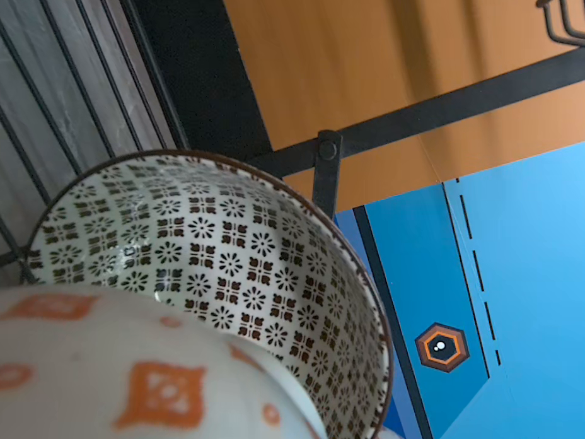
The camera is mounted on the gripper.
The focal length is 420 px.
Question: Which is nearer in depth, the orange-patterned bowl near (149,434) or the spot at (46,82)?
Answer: The orange-patterned bowl near (149,434).

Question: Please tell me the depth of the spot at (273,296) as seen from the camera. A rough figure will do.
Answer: 18 cm.

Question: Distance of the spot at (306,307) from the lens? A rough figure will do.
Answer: 18 cm.

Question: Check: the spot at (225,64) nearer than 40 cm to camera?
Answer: Yep.

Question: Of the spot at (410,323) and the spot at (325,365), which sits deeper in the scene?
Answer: The spot at (410,323).

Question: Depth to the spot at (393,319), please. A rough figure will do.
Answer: 36 cm.

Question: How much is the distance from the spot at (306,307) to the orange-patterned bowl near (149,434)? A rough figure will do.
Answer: 13 cm.

